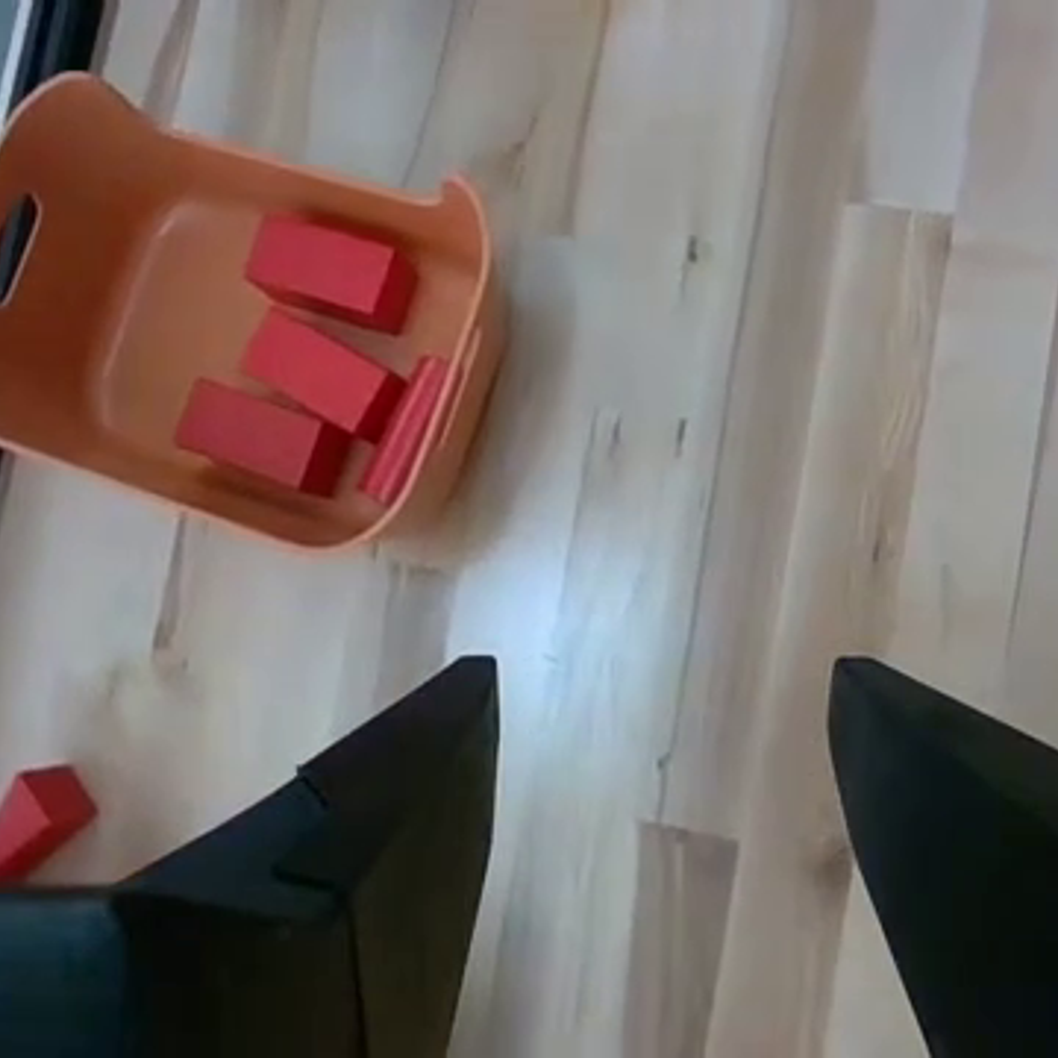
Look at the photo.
Were the photo reflected across its vertical midline, where would the red block at (324, 268) end up, left or right? Right
Suppose the arm on whichever side of the frame is closer handles the orange bin at (69, 357). Is that the right-side arm? No
Rotating the image by a half turn, which half holds the red block at (324, 268), left or right? Right
